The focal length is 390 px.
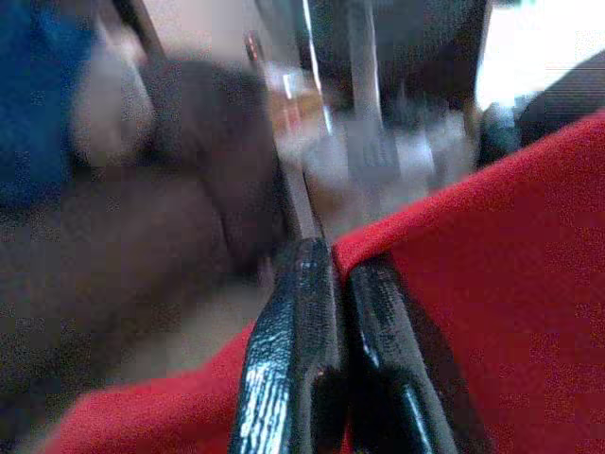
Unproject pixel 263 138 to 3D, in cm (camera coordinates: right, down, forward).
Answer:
(-10.1, -20.4, 88.8)

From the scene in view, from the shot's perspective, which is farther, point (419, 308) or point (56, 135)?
point (56, 135)

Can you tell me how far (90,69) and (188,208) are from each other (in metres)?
0.321

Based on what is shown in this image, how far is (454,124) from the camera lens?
0.880 m

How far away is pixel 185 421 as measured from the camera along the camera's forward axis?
0.097 meters

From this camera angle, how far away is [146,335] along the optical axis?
884 millimetres

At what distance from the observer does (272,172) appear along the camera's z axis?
0.941 meters

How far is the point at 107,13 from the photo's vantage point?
1035mm

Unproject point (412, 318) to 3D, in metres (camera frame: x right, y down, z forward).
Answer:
(0.018, 0.015, 0.065)

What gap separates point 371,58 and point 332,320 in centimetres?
64.9

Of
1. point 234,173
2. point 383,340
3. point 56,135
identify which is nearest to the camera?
point 383,340

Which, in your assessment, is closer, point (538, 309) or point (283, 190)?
point (538, 309)

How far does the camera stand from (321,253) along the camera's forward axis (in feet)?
0.260

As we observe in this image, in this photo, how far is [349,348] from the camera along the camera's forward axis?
0.066 m

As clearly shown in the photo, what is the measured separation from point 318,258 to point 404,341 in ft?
0.081

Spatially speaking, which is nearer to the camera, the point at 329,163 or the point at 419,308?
the point at 419,308

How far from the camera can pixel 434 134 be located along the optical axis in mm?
831

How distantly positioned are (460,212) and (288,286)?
1.62 inches

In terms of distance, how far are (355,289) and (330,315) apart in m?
0.010

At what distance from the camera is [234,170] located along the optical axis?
34.10 inches

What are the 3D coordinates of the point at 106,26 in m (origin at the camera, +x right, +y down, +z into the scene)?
(-0.544, -0.545, 1.032)

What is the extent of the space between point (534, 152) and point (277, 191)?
911 millimetres

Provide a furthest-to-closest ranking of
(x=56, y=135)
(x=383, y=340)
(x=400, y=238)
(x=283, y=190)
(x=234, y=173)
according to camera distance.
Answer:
(x=283, y=190), (x=234, y=173), (x=56, y=135), (x=400, y=238), (x=383, y=340)
